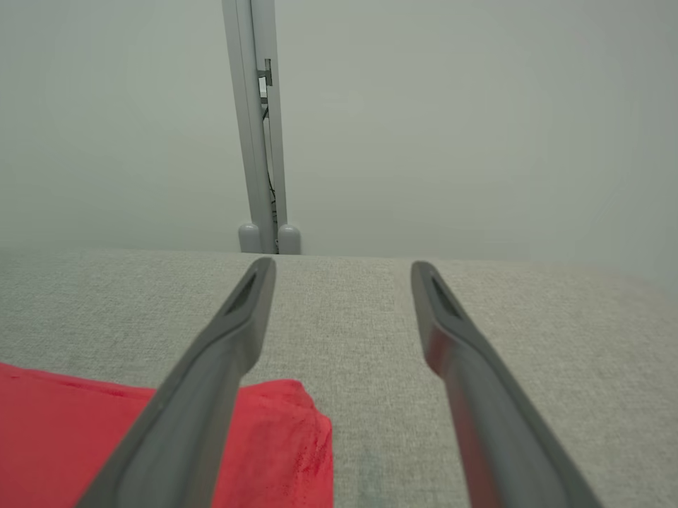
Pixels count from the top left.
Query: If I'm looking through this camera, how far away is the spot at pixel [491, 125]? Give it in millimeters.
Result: The spot at pixel [491, 125] sits about 491 millimeters away.
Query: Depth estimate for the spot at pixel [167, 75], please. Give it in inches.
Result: Roughly 19.0 inches from the viewpoint.
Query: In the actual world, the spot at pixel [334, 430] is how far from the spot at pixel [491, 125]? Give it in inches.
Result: roughly 18.8 inches
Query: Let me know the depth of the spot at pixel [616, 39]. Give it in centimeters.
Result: Maybe 41.7 centimeters.
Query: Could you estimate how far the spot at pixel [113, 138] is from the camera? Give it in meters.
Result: I'd estimate 0.537 meters.
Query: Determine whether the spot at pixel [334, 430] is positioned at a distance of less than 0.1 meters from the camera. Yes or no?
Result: no
